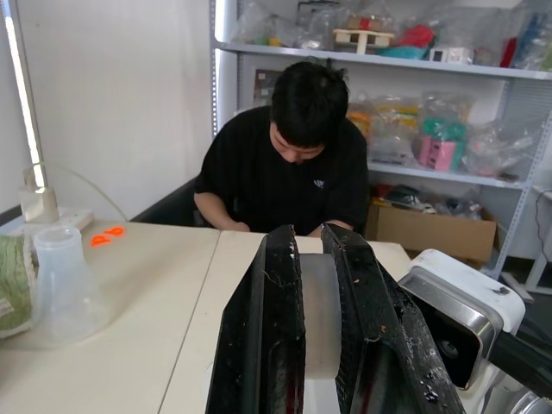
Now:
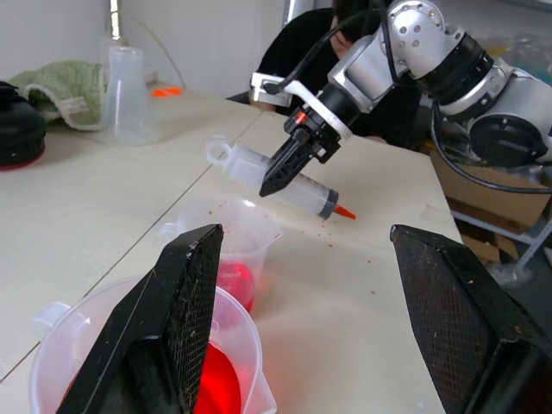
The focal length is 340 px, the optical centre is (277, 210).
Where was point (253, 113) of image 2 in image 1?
[211, 237]
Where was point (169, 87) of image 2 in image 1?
[109, 228]
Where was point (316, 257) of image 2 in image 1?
out of view
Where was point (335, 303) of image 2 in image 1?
out of view
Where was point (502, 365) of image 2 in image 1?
on the gripper
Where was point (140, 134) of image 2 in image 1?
[88, 320]
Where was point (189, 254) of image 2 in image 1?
on the gripper
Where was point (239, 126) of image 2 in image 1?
[199, 262]
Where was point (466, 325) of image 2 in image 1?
on the gripper
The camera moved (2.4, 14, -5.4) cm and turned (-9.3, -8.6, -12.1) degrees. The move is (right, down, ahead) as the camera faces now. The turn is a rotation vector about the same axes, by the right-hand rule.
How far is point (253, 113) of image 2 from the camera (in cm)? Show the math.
Match in image 1: (211, 237)
Lens distortion: small
Without the rotation = (211, 237) rotated by (9.3, 8.6, 12.1) degrees = (264, 173)
Shift in y = 173 - 113 = 60 px
Pixels from centre = 173 - 210 = -37 px
Depth = (focal length * move down - pixels from centre * move ahead) / shift = (340 * 14 - (-37) * (-5.4)) / 60 = (4760 - 199.8) / 60 = 4560.2 / 60 = 76.0 cm
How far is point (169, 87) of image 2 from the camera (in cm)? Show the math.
Match in image 1: (109, 228)
Lens distortion: small
Without the rotation = (109, 228) rotated by (9.3, 8.6, 12.1) degrees = (172, 145)
Shift in y = 145 - 87 = 58 px
Pixels from centre = 145 - 210 = -65 px
Depth = (focal length * move down - pixels from centre * move ahead) / shift = (340 * 14 - (-65) * (-5.4)) / 58 = (4760 - 351) / 58 = 4409 / 58 = 76.0 cm
